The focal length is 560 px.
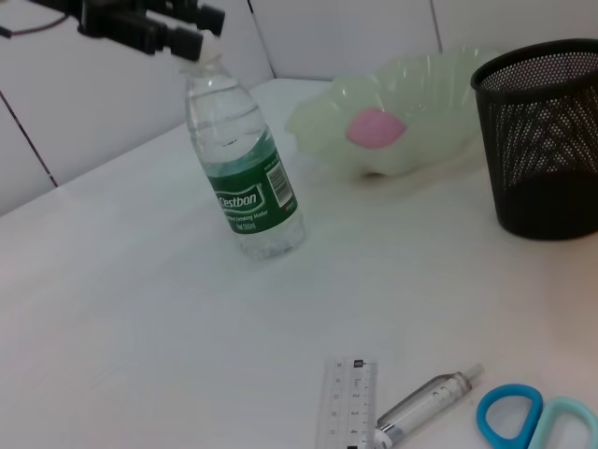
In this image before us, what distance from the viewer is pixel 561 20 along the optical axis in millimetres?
512

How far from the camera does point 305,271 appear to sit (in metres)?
0.430

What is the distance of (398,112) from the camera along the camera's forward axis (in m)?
0.608

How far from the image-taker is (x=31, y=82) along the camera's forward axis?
2.592 feet

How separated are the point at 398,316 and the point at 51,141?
66.7cm

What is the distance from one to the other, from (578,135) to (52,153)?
735 mm

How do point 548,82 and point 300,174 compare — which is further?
point 300,174

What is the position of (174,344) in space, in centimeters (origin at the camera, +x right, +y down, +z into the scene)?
(-9.3, 8.4, 40.4)

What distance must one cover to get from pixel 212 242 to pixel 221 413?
22.0cm

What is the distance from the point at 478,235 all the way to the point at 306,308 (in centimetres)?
13.1

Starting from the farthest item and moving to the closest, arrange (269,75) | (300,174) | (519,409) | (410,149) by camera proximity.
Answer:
(269,75)
(300,174)
(410,149)
(519,409)

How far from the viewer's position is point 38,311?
0.514 metres

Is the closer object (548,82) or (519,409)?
(519,409)

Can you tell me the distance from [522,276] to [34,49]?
71.5cm

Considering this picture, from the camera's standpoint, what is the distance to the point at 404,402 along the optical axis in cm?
28.3

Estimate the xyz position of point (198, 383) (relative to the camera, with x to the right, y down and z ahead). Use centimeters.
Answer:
(-6.7, 9.9, 35.8)

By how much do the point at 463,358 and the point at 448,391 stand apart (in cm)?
2.9

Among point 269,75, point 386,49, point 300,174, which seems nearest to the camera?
point 300,174

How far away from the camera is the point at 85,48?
81.2 centimetres

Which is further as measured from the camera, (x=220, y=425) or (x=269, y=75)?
(x=269, y=75)

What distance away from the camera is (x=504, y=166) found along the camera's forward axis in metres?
0.357

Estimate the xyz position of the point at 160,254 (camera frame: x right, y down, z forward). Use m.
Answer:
(-0.137, 0.028, 0.537)

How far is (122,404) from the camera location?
36.5cm
